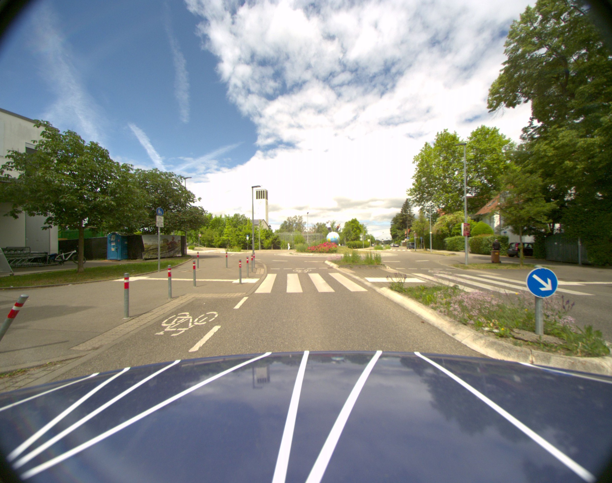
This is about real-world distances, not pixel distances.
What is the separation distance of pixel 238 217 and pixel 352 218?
32.6 m

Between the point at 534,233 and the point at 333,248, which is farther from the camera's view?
the point at 333,248

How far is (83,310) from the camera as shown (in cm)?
544

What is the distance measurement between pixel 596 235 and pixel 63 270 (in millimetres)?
30203

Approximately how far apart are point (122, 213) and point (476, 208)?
172 ft

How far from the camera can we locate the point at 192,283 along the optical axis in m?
8.73

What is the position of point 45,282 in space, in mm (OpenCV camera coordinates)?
(-10437, 1554, 8558)

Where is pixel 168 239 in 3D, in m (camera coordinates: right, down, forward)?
(-11.85, -0.38, 18.37)

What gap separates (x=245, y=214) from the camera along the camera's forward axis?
62.7 meters

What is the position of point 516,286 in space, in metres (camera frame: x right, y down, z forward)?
(7.69, 1.59, 7.92)

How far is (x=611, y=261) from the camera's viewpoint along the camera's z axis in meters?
11.6

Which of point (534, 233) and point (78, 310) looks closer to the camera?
point (78, 310)

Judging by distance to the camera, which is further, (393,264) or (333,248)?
(333,248)

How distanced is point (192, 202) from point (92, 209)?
11.8 meters

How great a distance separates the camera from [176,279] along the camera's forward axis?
31.0 ft

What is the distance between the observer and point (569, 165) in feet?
38.2

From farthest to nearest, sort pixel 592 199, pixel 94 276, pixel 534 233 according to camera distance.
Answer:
pixel 534 233 > pixel 592 199 > pixel 94 276

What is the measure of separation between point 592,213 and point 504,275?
25.0 ft

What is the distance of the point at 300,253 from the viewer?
90.0ft

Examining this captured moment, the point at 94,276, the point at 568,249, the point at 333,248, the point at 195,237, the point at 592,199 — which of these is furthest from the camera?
the point at 195,237

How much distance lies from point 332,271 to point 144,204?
10832 mm

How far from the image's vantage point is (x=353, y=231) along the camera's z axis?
205 ft

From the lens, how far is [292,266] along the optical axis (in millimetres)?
14464
